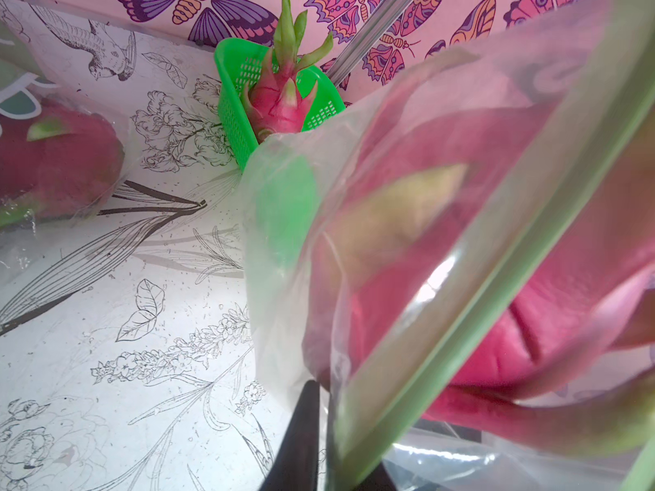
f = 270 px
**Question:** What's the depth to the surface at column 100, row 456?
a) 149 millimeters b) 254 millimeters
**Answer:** b

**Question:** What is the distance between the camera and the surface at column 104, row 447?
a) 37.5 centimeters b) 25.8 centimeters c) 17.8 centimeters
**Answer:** b

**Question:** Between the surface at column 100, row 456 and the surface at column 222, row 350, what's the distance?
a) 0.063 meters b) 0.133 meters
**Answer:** b

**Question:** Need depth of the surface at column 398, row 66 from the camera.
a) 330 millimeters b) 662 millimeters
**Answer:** b

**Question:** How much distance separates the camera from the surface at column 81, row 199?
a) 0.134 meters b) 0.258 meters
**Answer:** b

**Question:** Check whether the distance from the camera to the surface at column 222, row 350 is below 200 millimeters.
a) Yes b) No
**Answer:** b

